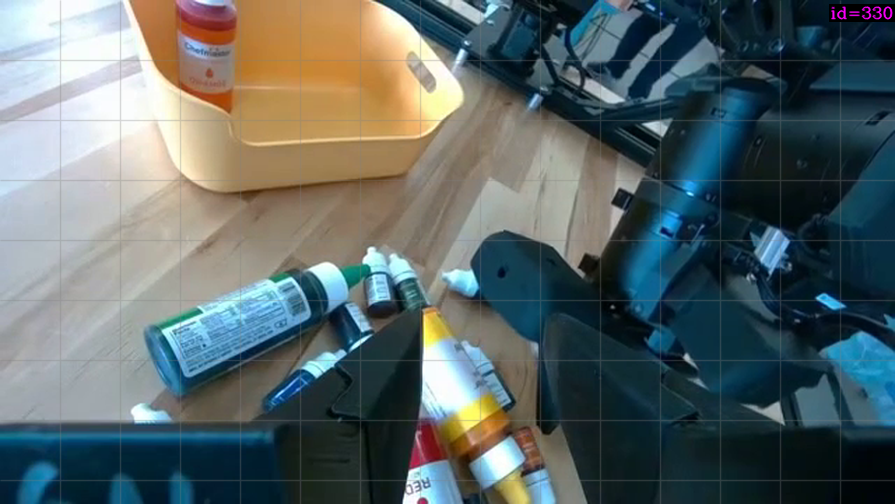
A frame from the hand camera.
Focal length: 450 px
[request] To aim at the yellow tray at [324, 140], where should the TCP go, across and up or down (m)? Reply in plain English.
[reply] Adjust 0.094 m left and 0.025 m up.
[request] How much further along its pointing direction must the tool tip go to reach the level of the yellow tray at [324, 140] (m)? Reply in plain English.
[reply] 0.207 m more.
